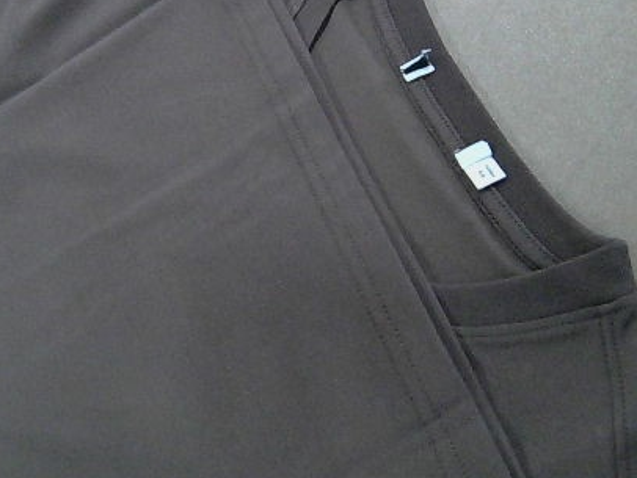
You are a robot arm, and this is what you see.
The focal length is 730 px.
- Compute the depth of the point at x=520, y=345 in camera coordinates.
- 26.9 cm.
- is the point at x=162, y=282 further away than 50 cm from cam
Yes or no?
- No.
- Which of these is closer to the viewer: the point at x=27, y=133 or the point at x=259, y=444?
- The point at x=259, y=444.
